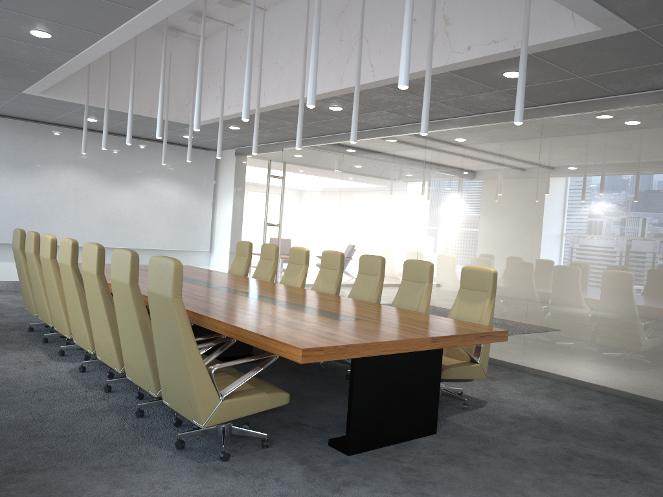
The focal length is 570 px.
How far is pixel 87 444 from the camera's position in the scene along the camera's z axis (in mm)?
4148

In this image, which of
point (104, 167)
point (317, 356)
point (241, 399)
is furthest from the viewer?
point (104, 167)

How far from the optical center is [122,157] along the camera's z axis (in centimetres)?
1280

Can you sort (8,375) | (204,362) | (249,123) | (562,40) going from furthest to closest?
(249,123), (8,375), (562,40), (204,362)

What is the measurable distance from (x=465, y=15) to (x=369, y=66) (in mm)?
1427

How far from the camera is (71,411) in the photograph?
482 centimetres

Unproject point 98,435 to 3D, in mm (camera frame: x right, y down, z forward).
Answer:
(-1762, 1410, 4335)

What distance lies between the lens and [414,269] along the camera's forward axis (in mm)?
6770

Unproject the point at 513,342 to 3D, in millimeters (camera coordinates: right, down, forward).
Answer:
(2445, 1259, 7728)

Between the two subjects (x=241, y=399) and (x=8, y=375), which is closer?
(x=241, y=399)

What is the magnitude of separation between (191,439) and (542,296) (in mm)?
4939

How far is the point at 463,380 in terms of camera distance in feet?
18.6

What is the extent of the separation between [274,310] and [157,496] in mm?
2166

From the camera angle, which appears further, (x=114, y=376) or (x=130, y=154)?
(x=130, y=154)

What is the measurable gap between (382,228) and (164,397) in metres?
6.01

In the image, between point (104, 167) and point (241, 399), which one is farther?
point (104, 167)

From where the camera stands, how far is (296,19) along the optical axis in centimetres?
816

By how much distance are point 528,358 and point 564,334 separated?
2.02ft

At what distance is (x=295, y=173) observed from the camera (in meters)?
11.8

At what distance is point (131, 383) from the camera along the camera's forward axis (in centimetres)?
576

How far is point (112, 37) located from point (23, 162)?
6.93 m

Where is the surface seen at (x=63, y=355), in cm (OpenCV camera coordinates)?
(-311, 124, 666)

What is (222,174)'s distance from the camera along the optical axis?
14231mm
